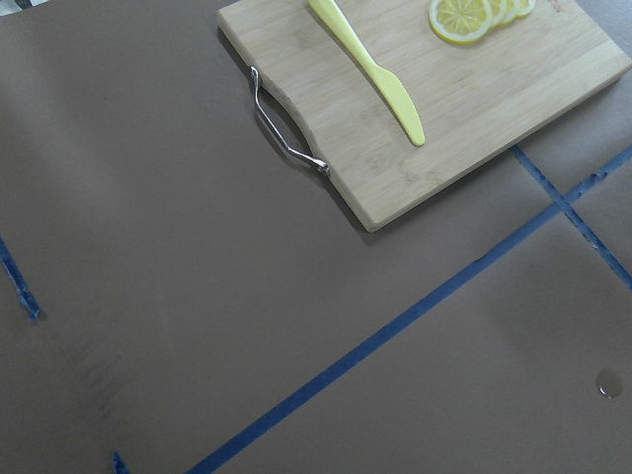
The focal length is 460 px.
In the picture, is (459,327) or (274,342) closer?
(274,342)

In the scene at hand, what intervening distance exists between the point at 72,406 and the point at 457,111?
376 mm

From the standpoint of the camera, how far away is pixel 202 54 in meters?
0.407

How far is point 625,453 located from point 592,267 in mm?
145

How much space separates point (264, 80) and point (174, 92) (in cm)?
7.7

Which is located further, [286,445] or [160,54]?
[160,54]

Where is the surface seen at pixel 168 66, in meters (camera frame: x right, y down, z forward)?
(-0.128, -0.150, 0.398)

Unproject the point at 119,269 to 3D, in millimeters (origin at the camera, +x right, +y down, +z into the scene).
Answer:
(-144, 22, 337)

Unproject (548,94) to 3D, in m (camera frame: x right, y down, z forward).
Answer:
(0.214, -0.134, 0.423)

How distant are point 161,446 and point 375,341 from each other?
16.4 cm

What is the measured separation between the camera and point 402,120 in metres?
0.391

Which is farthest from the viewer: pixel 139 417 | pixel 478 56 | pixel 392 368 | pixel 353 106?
pixel 478 56

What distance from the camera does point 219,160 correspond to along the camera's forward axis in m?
0.376

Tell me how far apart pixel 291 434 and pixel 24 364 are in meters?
0.186

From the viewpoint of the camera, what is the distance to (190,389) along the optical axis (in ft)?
1.037

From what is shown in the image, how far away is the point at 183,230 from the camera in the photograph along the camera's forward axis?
35.3 centimetres

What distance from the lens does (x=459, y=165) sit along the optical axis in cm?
38.6

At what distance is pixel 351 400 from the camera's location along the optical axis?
1.077 ft

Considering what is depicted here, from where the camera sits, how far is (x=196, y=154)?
375 millimetres

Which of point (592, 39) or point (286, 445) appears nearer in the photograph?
point (286, 445)

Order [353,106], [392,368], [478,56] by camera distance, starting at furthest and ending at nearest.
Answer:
[478,56] > [353,106] > [392,368]

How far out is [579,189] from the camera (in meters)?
0.412

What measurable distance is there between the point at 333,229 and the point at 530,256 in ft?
0.551
